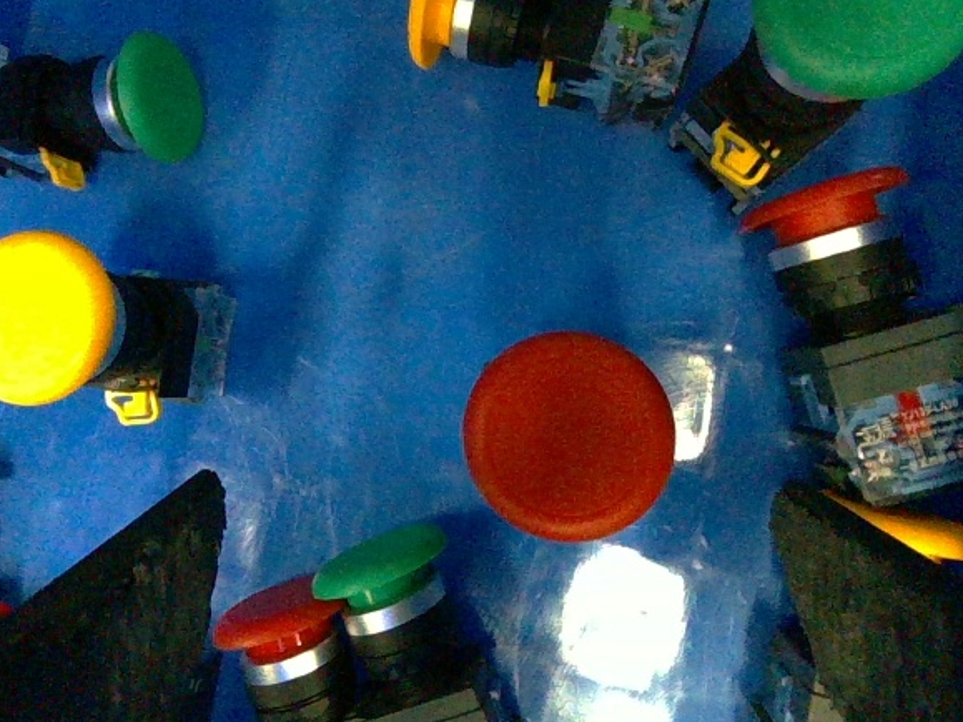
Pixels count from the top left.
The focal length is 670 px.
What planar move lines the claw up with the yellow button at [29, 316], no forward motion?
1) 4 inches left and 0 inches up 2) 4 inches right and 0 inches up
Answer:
1)
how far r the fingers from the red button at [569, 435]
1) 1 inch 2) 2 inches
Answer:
1)
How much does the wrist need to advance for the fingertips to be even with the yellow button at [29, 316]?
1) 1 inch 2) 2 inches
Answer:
2)
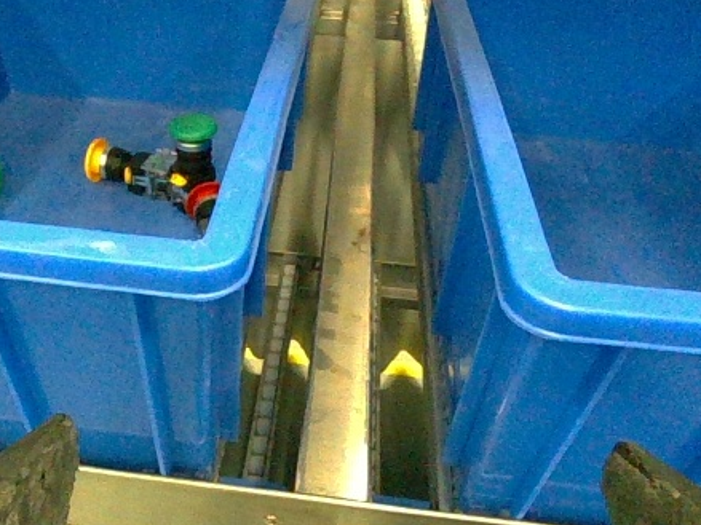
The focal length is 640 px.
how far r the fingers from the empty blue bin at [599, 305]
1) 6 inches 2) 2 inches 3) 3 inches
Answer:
1)
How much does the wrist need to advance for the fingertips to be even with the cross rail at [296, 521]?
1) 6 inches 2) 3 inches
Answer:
1)
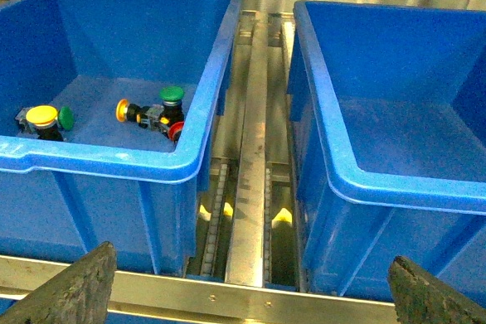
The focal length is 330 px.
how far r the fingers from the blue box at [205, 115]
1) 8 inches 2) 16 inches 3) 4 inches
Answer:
1)
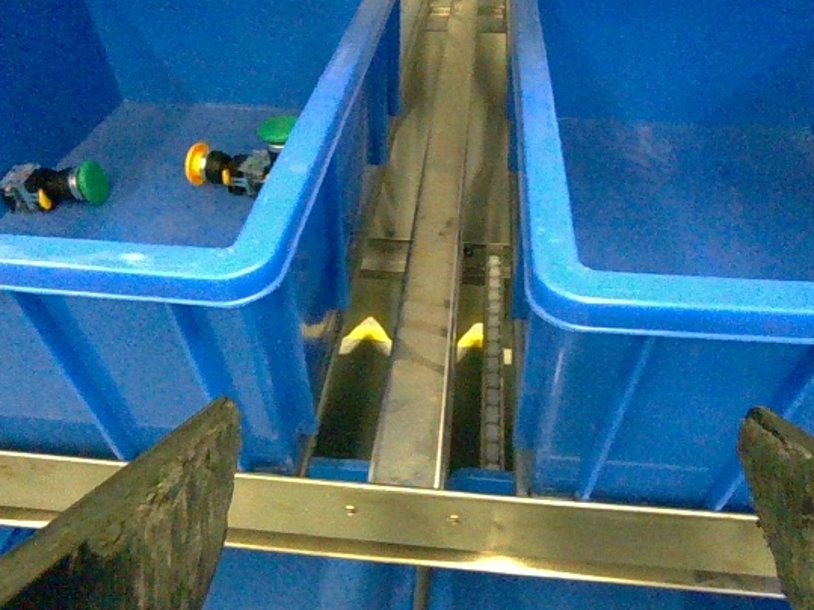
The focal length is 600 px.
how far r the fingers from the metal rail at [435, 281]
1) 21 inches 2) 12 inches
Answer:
2)
